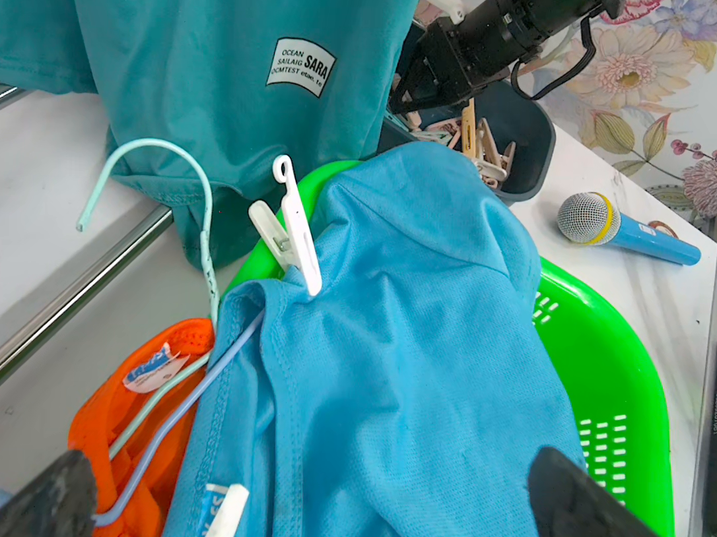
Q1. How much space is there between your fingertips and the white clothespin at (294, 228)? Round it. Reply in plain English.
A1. The white clothespin at (294, 228) is located 15 cm from the end effector's fingertips.

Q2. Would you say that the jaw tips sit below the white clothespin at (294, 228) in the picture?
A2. Yes.

